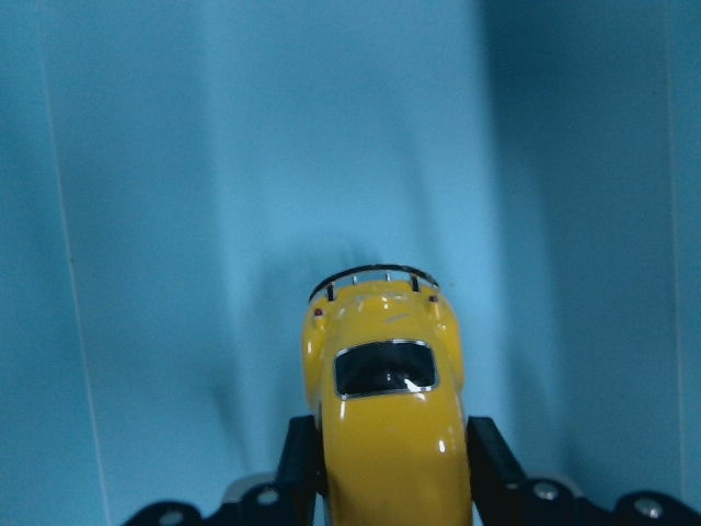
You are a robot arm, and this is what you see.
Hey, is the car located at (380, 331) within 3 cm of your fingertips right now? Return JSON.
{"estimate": false}
